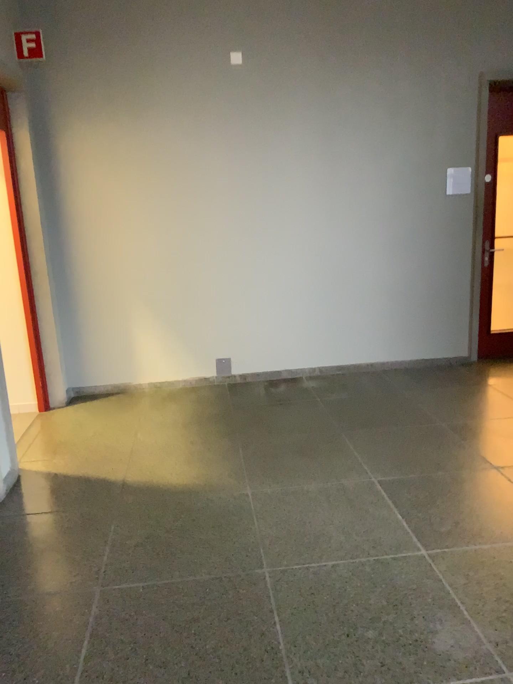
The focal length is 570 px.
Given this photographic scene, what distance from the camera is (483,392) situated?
427cm

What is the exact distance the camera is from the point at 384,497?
9.43ft

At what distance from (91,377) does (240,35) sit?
3027 millimetres

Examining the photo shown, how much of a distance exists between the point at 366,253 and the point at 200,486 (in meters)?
2.66

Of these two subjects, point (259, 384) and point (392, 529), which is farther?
point (259, 384)

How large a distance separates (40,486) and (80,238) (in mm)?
2182

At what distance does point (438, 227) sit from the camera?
193 inches

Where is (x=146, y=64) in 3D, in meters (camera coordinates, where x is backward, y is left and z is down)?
(-4.37, 0.84, -2.09)

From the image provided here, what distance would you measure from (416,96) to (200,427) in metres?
3.21

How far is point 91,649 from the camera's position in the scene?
196 centimetres

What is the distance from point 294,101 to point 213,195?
0.98 meters

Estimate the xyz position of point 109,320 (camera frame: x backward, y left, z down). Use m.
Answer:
(-4.76, 1.23, -0.12)

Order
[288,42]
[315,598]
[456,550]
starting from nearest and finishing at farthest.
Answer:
[315,598]
[456,550]
[288,42]

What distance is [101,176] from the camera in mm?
4508

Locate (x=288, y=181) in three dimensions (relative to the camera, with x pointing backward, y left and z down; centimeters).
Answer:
(-469, -28, -127)

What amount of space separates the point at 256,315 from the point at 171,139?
1.60 metres

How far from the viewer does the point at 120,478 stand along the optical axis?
3.23 meters

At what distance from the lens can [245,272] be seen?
4812 millimetres

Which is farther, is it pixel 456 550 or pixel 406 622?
pixel 456 550

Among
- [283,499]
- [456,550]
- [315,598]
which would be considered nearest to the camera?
[315,598]

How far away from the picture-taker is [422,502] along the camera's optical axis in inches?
110

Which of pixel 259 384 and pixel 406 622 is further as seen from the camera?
pixel 259 384

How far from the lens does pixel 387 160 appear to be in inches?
187
